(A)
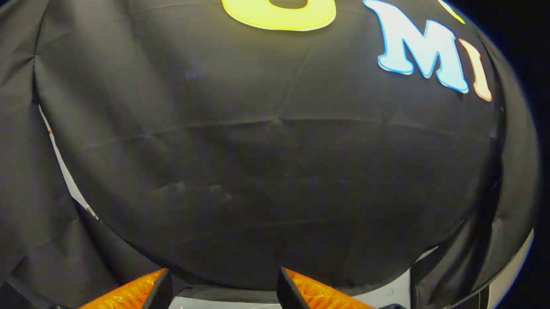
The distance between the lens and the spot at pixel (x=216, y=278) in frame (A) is 69.1 centimeters.
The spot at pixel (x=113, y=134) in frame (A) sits 41.8 centimeters from the camera.
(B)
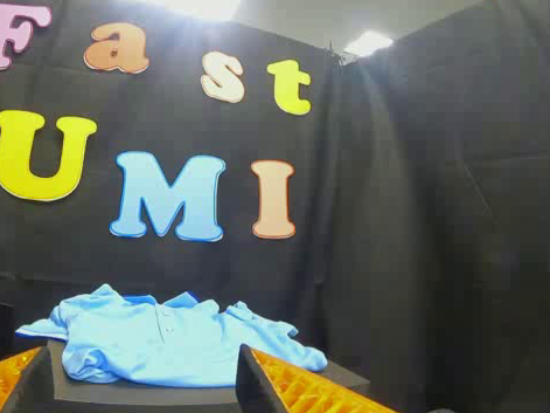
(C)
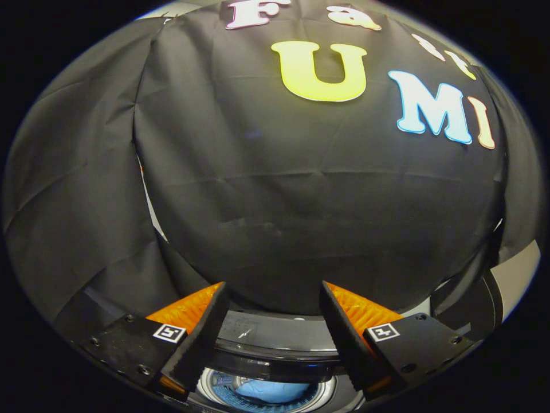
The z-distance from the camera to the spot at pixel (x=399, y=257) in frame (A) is 75.8 centimeters.
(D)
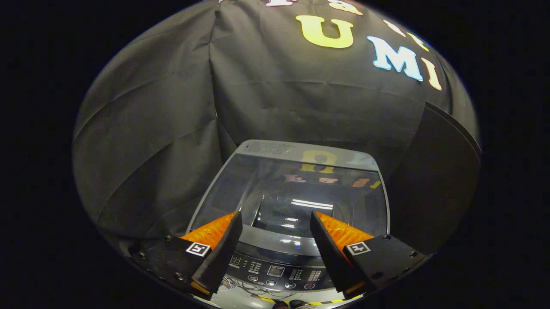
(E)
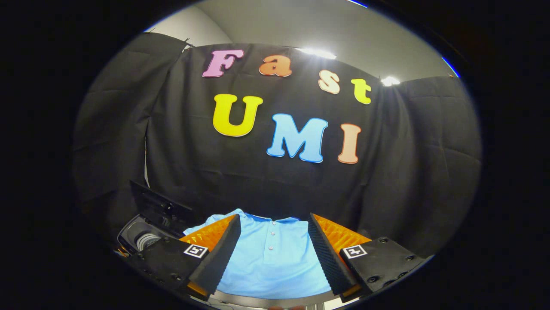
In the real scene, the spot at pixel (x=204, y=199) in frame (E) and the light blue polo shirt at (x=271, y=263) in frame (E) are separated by 79.1 centimeters, point to point.
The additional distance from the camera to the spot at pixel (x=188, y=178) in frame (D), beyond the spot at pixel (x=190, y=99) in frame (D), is 9.8 centimeters.
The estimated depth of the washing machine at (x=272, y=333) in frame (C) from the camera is 23.6 centimeters.
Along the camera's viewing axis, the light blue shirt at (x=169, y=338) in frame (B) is 48.1 centimeters out.
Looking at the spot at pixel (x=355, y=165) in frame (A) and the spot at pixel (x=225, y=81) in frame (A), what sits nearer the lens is the spot at pixel (x=225, y=81) in frame (A).
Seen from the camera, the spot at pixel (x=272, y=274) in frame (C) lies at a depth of 70.3 centimeters.
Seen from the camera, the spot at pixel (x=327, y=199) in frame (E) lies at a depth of 88.1 centimeters.
